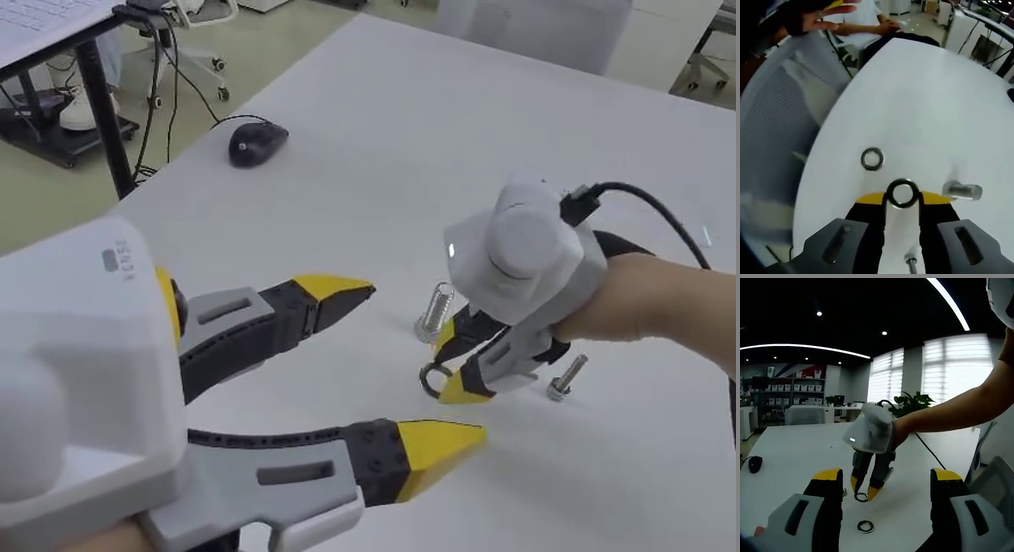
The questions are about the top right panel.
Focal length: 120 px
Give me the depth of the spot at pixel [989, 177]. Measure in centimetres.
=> 13.3 centimetres
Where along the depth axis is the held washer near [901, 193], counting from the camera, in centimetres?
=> 15.0 centimetres
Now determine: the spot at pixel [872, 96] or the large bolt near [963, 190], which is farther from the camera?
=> the spot at pixel [872, 96]
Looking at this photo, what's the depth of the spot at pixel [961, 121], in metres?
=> 0.176 metres
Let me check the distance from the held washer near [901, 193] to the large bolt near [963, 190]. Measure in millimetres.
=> 81 millimetres
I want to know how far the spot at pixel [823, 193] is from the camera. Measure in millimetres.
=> 168 millimetres
